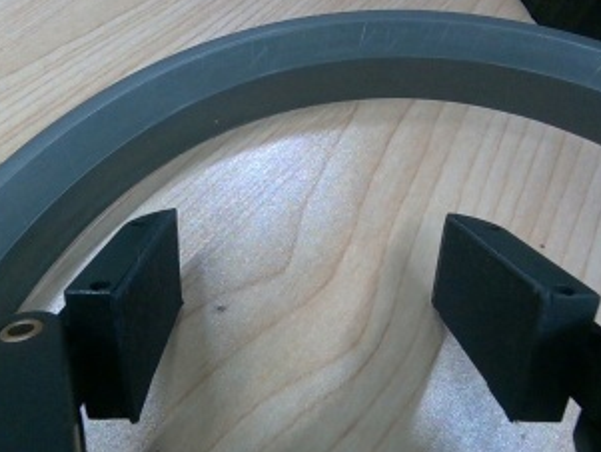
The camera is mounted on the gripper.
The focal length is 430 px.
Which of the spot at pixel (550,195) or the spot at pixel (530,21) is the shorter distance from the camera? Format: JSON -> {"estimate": "spot at pixel (550,195)"}
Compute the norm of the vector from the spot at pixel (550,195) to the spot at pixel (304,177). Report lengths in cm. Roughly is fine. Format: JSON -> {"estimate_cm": 7}
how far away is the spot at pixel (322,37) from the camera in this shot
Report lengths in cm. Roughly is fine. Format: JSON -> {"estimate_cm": 12}
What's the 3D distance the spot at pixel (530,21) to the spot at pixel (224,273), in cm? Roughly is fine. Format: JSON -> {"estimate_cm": 14}
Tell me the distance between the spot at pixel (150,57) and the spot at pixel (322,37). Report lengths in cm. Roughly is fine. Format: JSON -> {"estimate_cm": 6}
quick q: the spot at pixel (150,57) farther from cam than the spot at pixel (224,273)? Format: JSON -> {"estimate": true}
